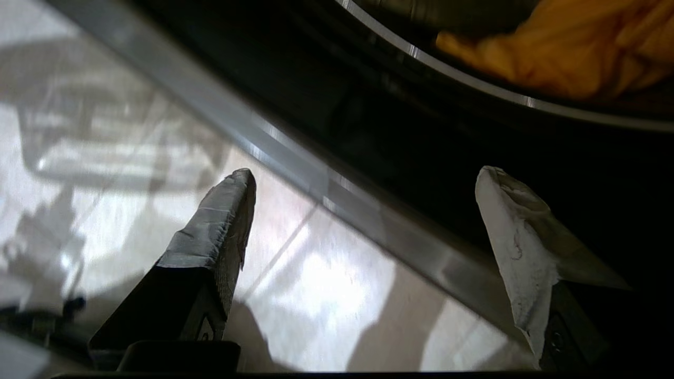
Question: the depth at the point at column 5, row 57? Report lengths in inches. Digits only.
Answer: 26.9

Question: What distance separates the point at column 393, row 339 from the camera? Report lengths in inches. Digits only.
Answer: 23.7

Question: depth of the point at column 237, row 30
Report lengths in inches. Digits only.
Answer: 9.0

Question: quick check: the point at column 166, row 79 or the point at column 343, row 254 closer to cam?
Answer: point at column 166, row 79

Question: From where this photo was taken, how far away is the point at column 59, row 281? Report lengths in inches. Digits only.
Answer: 25.6

Question: Tell me the distance from the viewpoint to the point at column 59, row 36. Report lengths in inches. Digits only.
Answer: 26.5

